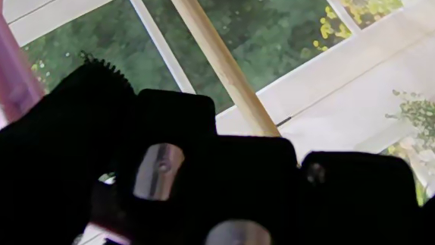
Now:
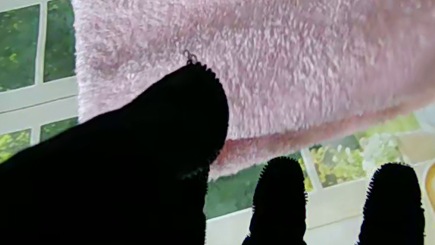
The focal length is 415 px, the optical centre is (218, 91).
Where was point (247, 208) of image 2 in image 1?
[281, 76]
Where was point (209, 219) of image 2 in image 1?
[243, 99]
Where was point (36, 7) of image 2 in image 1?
out of view
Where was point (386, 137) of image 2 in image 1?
out of view
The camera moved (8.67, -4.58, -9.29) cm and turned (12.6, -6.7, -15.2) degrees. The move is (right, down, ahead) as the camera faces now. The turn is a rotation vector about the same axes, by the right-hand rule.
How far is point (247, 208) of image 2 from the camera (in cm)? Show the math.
Match in image 1: (281, 76)
Lens distortion: small
With the camera's turn undone = (281, 76) rotated by (-12.6, 6.7, 15.2) degrees = (323, 193)
Parallax in x = 323 − 247 = 76 px
Pixels from centre = 323 − 218 = 105 px
Depth = (focal length × move right − pixels from centre × move ahead) / parallax = (415 × 8.67 − 105 × (-9.29)) / 76 = (3598.05 − (-975.45)) / 76 = 4573.5 / 76 = 60.2 cm
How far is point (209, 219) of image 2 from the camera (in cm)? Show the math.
Match in image 1: (243, 99)
Lens distortion: small
With the camera's turn undone = (243, 99) rotated by (-12.6, 6.7, 15.2) degrees = (278, 205)
Parallax in x = 278 − 209 = 69 px
Pixels from centre = 278 − 218 = 60 px
Depth = (focal length × move right − pixels from centre × move ahead) / parallax = (415 × 8.67 − 60 × (-9.29)) / 69 = (3598.05 − (-557.4)) / 69 = 4155.45 / 69 = 60.2 cm
